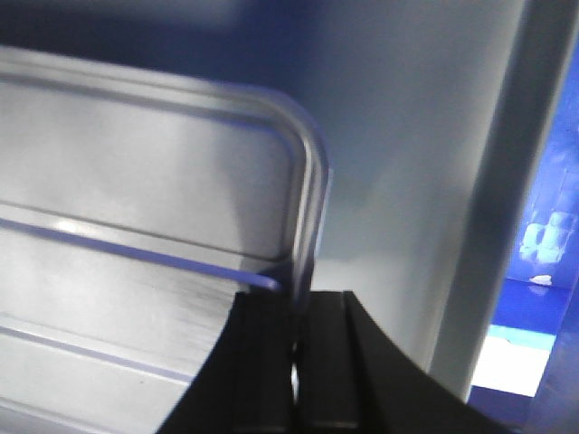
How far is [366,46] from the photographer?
0.442 feet

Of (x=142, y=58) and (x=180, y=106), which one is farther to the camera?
(x=142, y=58)

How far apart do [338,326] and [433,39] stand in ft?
0.285

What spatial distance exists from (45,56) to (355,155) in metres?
0.094

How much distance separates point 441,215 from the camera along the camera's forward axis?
0.489ft

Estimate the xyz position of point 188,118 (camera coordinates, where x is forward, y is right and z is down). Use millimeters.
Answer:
(113, -26, -21)

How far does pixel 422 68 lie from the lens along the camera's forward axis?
134mm

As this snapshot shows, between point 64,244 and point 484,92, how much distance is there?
13.8 cm

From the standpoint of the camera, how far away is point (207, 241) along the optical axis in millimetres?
128

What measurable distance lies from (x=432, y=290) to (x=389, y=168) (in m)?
0.047

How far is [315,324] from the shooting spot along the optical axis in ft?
0.326

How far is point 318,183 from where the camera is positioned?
108 millimetres

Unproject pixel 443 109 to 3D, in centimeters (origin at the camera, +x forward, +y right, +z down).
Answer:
(13.9, 4.7, -2.9)

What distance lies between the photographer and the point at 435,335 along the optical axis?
16.4 centimetres

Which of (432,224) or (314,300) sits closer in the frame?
(314,300)

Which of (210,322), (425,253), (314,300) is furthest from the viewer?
(425,253)

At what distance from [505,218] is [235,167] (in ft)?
0.294

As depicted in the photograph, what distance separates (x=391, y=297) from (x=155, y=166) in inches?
3.69

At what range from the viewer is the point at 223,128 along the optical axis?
11.1 cm

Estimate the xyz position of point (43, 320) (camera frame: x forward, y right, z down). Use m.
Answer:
(0.154, -0.084, 0.040)

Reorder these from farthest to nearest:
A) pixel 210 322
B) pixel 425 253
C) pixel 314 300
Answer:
pixel 425 253
pixel 210 322
pixel 314 300

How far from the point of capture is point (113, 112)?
0.393 ft

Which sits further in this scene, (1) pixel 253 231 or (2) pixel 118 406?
(2) pixel 118 406
